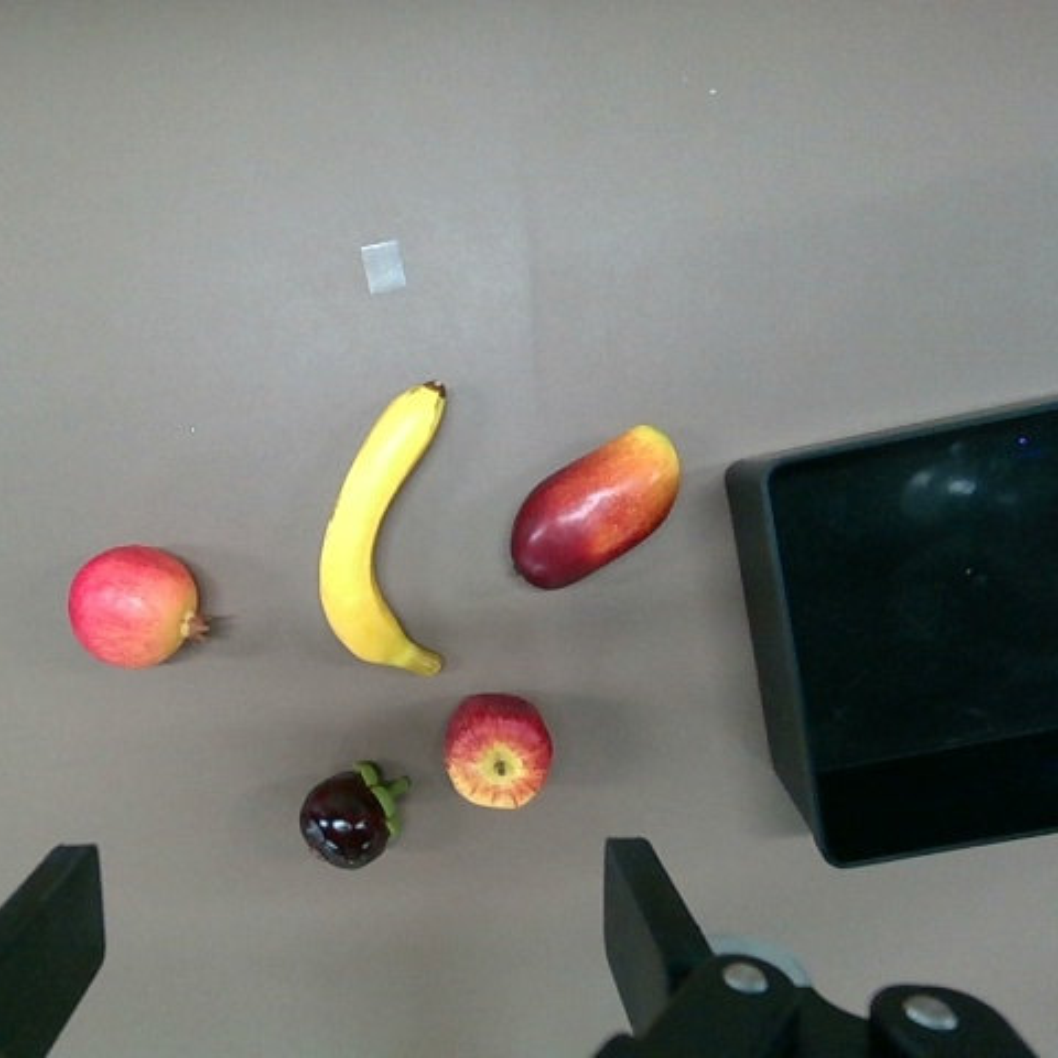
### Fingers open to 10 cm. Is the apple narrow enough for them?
Yes.

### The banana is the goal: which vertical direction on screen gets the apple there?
up

